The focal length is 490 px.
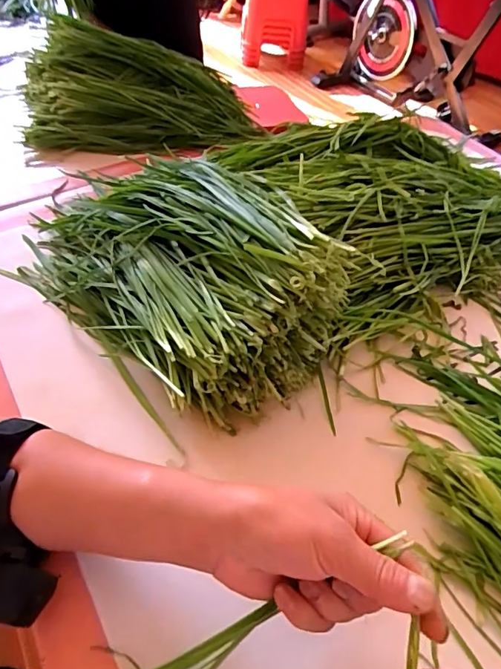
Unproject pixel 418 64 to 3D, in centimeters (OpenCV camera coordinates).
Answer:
(82.6, -133.2, 241.5)

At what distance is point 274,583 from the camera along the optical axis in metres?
0.269

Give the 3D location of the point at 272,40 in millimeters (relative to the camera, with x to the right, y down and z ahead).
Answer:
(108, -1476, 2456)

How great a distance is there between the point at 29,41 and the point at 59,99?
40.8 centimetres

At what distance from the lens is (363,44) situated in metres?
2.419

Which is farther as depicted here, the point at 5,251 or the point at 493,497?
the point at 5,251

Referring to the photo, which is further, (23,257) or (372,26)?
(372,26)

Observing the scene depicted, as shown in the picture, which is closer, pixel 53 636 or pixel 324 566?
pixel 324 566

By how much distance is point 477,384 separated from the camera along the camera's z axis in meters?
0.445

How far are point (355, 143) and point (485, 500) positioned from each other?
1.432ft

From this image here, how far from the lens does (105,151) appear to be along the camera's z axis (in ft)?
2.141

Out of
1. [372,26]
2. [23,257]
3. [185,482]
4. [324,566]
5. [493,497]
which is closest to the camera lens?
[324,566]

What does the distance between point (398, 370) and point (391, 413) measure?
51 millimetres

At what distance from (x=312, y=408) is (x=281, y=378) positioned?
0.139 ft

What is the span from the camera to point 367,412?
1.378 feet

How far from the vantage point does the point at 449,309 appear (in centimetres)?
51.2

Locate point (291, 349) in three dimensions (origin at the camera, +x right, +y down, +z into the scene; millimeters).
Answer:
(34, 12, 410)

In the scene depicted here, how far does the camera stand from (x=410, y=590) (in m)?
0.239

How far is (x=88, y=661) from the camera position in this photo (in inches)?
11.42

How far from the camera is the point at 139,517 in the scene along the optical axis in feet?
0.897

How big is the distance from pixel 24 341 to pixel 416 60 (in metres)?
2.565

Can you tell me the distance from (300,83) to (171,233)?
2.416 metres

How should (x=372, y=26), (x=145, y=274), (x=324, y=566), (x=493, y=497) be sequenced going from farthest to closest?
(x=372, y=26) > (x=145, y=274) > (x=493, y=497) > (x=324, y=566)
